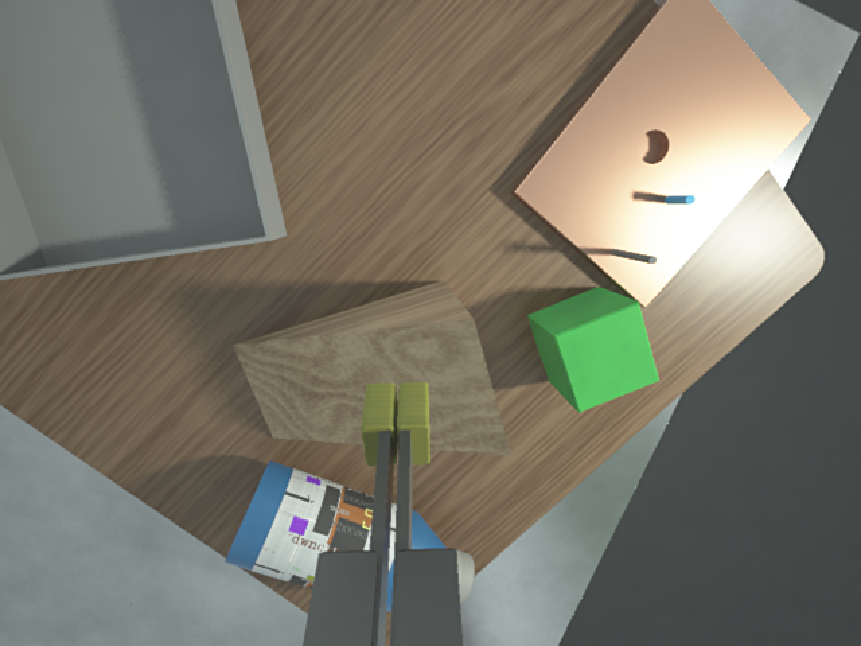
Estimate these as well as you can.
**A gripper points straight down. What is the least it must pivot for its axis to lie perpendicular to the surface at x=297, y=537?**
roughly 27 deg

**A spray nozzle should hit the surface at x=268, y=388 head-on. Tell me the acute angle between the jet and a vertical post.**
roughly 36 deg

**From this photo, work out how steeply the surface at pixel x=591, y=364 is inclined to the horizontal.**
roughly 0 deg

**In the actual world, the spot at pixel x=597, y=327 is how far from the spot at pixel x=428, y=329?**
roughly 10 centimetres

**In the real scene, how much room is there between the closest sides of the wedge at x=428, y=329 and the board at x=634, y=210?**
roughly 6 centimetres

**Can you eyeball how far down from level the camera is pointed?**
roughly 74 deg

